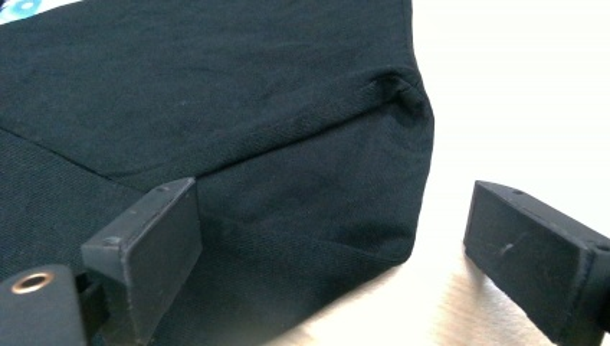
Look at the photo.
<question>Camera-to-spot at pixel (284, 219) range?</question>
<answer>The spot at pixel (284, 219) sits about 110 mm away.</answer>
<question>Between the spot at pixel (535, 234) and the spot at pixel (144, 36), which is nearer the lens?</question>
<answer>Pretty sure it's the spot at pixel (535, 234).</answer>
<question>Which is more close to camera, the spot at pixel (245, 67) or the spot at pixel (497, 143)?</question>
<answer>The spot at pixel (497, 143) is closest.</answer>
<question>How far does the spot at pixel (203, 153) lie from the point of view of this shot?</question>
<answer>Around 128 mm.</answer>
